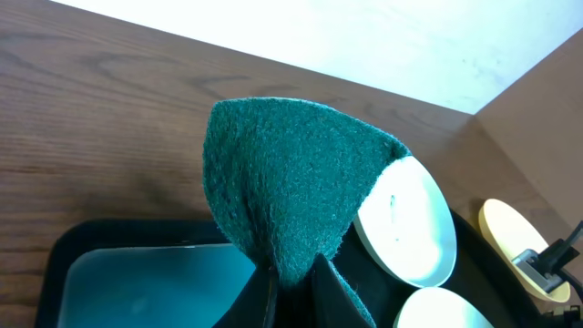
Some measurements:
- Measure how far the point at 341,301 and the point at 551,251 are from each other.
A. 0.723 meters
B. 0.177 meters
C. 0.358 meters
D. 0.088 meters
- C
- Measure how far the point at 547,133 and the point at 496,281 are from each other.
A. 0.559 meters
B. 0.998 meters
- A
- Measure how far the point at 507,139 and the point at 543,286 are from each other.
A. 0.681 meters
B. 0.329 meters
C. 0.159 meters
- A
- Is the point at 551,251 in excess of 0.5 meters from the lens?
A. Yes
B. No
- B
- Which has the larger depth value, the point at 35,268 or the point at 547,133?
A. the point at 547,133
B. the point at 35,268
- A
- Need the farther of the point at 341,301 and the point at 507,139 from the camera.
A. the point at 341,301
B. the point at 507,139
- B
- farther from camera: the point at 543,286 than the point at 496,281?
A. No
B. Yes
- A
